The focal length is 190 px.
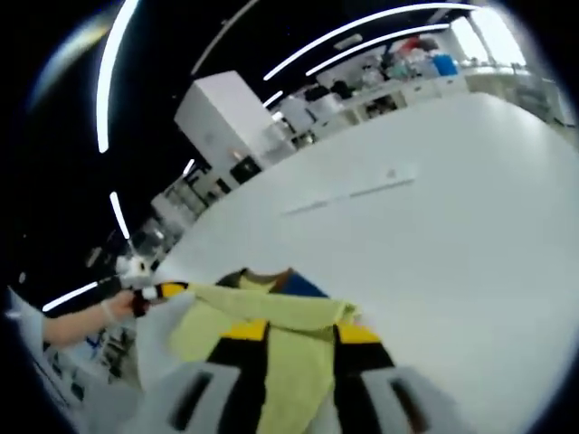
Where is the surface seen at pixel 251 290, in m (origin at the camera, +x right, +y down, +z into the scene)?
(-0.071, 0.087, 0.279)

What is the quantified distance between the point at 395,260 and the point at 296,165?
68.4 cm

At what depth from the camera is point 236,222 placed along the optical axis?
64.8 cm

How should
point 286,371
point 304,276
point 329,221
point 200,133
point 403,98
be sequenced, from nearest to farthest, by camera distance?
point 286,371, point 304,276, point 329,221, point 403,98, point 200,133

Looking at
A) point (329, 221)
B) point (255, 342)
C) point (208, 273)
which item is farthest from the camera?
point (208, 273)

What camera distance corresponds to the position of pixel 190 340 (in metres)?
0.28

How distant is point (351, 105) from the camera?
1.87 m

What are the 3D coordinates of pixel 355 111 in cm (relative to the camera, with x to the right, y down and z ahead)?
(87.8, -189.4, 237.4)

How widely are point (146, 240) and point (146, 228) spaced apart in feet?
1.19

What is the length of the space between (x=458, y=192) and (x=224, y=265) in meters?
0.48

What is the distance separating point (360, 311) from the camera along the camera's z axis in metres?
0.16

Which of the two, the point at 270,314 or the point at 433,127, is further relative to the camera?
the point at 433,127

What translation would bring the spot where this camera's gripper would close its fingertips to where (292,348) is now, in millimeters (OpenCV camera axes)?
(-16, 50, 25)

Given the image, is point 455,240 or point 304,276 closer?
point 455,240

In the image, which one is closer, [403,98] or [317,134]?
[403,98]

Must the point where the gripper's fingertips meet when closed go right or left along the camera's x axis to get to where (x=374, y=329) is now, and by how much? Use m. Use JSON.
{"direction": "right", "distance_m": 0.054}

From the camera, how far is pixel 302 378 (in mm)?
125

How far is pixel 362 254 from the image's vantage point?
0.696 feet

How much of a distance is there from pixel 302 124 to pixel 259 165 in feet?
3.02

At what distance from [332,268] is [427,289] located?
0.12m

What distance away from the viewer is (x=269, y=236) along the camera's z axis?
1.306 ft

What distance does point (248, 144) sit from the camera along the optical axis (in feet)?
8.22

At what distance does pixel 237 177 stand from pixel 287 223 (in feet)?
8.57

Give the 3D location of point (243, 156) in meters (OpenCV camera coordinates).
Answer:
(-0.825, -1.187, 2.636)

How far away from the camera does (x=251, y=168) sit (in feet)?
8.46

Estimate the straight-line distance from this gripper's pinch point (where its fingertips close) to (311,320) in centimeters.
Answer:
3.3

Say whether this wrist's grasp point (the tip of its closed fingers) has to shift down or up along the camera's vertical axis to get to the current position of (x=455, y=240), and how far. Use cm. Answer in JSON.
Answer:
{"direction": "up", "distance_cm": 4.9}
